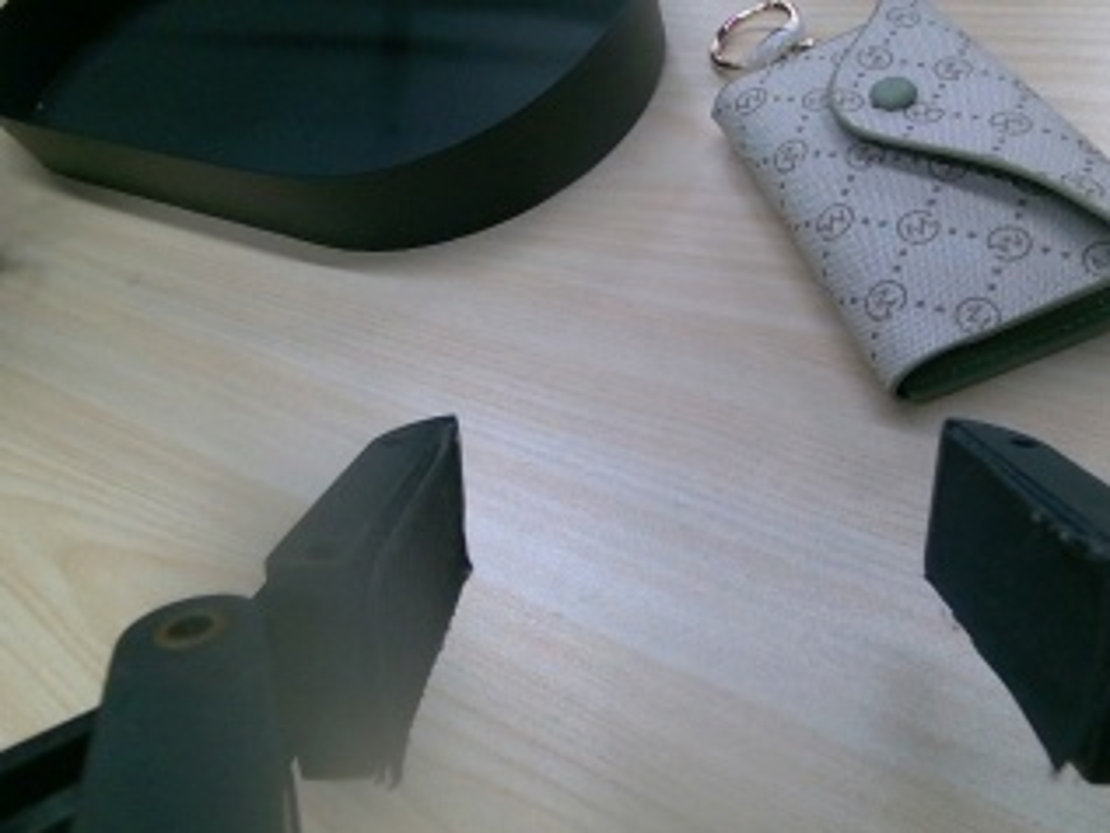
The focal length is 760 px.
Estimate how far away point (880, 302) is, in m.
0.15
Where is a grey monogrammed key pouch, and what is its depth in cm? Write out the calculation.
Location: (989, 246)
Opposite edges: (817, 272), (1059, 118)
Size in pixels = √((1059 - 817)² + (272 - 118)²) = 287 px
Actual size ≈ 6.0 cm
Depth = focal length × actual size / size in pixels = 760 × 6.0 / 287 = 15.9 cm
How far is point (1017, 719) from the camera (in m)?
0.13
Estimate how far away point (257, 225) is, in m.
0.24
